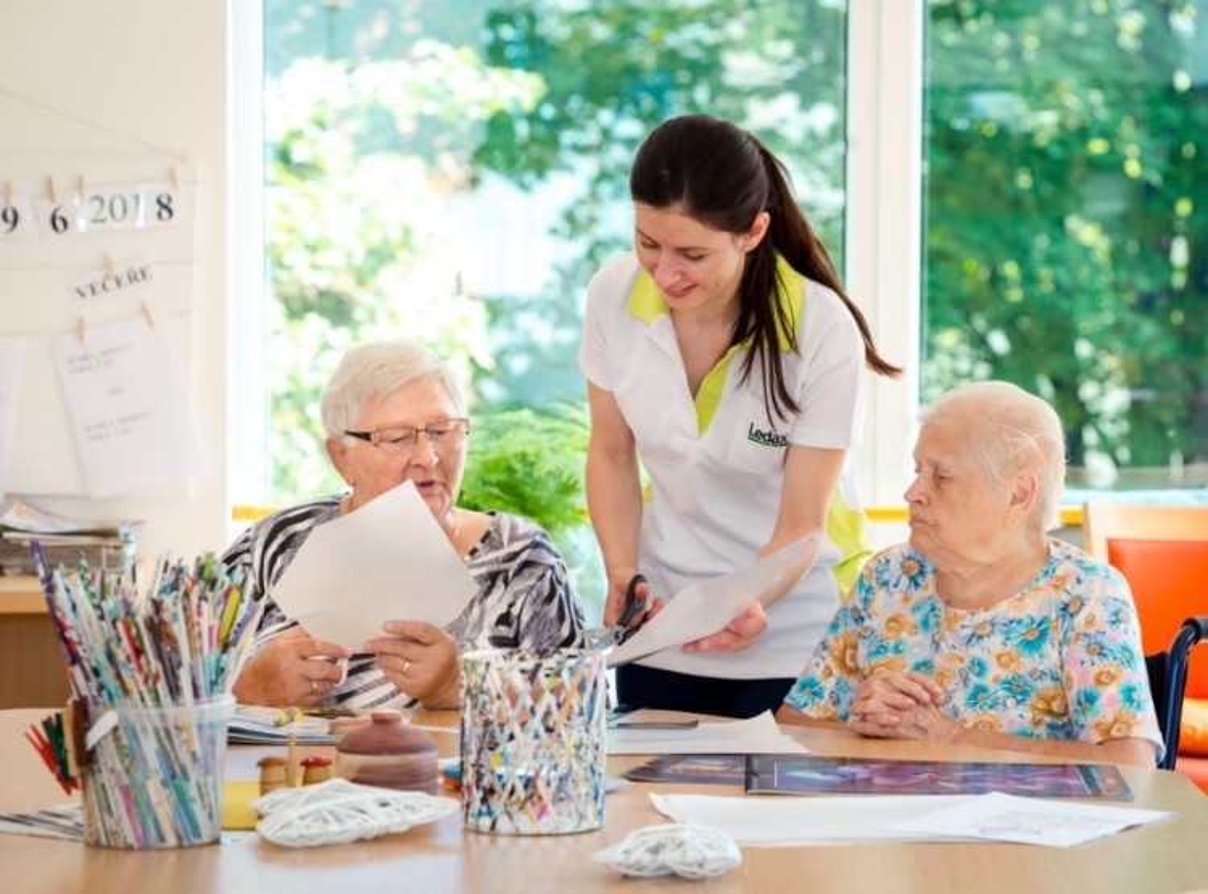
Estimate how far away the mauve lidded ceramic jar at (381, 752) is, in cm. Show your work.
Endpoints: (336, 752), (437, 752)
Real size: about 8.9 cm
Apparent size = 437 - 336 = 101 px
Focal length: about 2760 px
Depth = focal length * real size / apparent size = 2760 * 8.9 / 101 = 243.2 cm
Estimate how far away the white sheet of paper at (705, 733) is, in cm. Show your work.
Endpoints: (606, 750), (805, 748)
Real size: about 19.6 cm
Apparent size = sqrt((805 - 606)^2 + (750 - 748)^2) = 199 px
Depth = focal length * real size / apparent size = 2760 * 19.6 / 199 = 271.8 cm
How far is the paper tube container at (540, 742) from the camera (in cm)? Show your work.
Endpoints: (532, 651), (532, 835)
Real size: about 15.5 cm
Apparent size = 835 - 651 = 184 px
Depth = focal length * real size / apparent size = 2760 * 15.5 / 184 = 232.5 cm
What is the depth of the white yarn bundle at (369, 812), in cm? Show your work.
Endpoints: (257, 833), (456, 800)
Real size: about 16.9 cm
Apparent size = sqrt((456 - 257)^2 + (833 - 800)^2) = 202 px
Depth = focal length * real size / apparent size = 2760 * 16.9 / 202 = 230.9 cm
